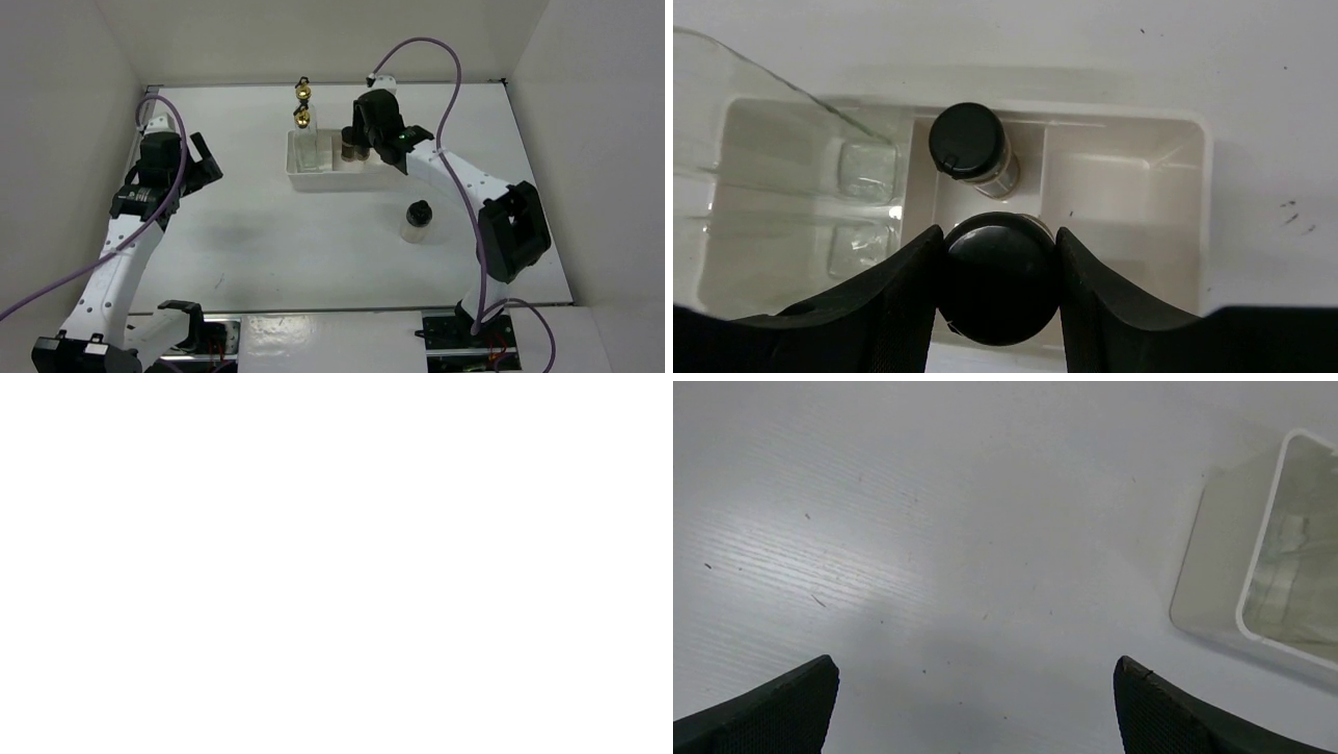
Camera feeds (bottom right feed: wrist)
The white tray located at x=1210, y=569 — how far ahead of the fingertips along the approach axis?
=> about 15.7 cm
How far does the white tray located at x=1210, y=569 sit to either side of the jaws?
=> 16.1 cm right
